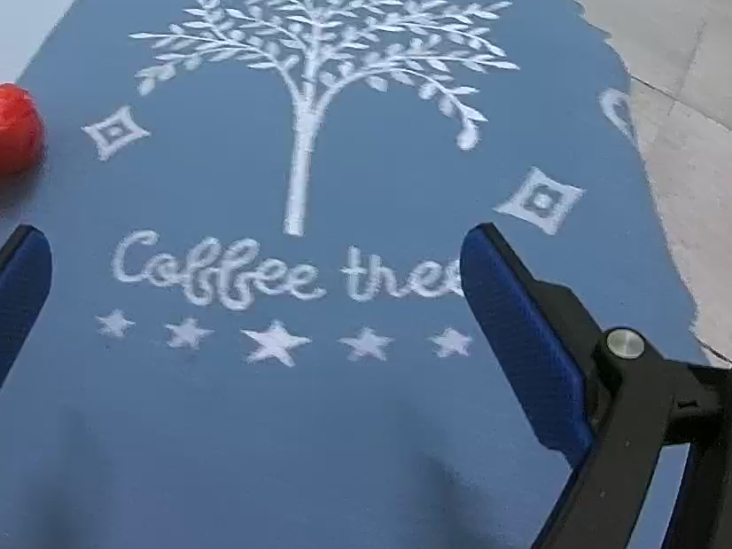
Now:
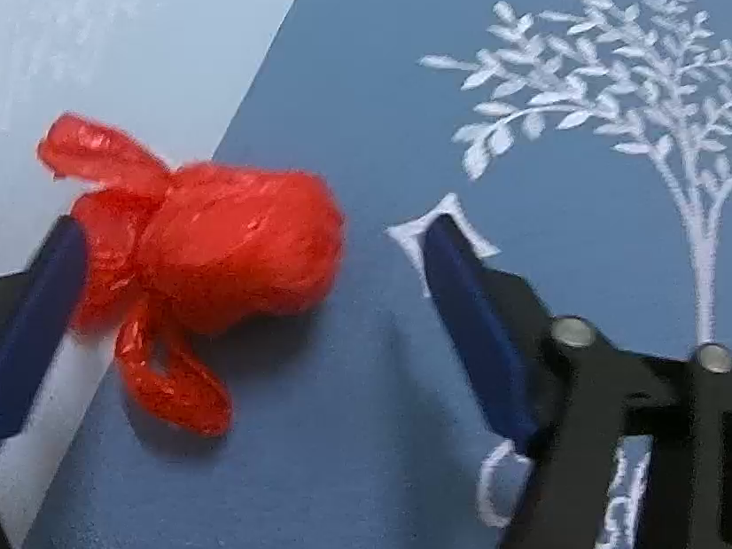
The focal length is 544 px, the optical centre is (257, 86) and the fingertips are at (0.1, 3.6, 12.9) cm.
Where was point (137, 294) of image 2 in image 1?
out of view
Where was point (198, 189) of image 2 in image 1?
out of view
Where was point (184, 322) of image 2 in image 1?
out of view
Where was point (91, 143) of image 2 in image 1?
out of view
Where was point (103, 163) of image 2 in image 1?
out of view
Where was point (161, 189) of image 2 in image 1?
out of view
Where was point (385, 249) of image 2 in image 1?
[80, 138]
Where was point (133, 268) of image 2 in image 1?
out of view
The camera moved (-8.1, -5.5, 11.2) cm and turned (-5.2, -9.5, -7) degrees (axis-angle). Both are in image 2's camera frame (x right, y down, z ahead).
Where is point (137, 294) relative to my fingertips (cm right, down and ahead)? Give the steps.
Same point in image 1: out of view, so can't triangulate
Depth by eye: about 14.1 cm
Right of the camera: about -3.3 cm
Down from the camera: about 5.8 cm
Offset = (right, down, depth) - fingertips = (-3.3, 5.8, 14.1) - (0.1, 3.6, 12.9) = (-3.4, 2.2, 1.2) cm
Is that point where the fingertips would close? no
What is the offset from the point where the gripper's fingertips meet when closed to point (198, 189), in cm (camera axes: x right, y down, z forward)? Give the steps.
Same point in image 1: out of view, so can't triangulate
Depth by eye: about 13.0 cm
Right of the camera = (x - centre x) * depth / focal length = (198 - 257) * 13.0 / 544 = -1.4 cm
Down from the camera = (y - centre y) * depth / focal length = (189 - 86) * 13.0 / 544 = 2.5 cm
Offset = (right, down, depth) - fingertips = (-1.4, 2.5, 13.0) - (0.1, 3.6, 12.9) = (-1.5, -1.1, 0.1) cm
Is that point where the fingertips would close? maybe
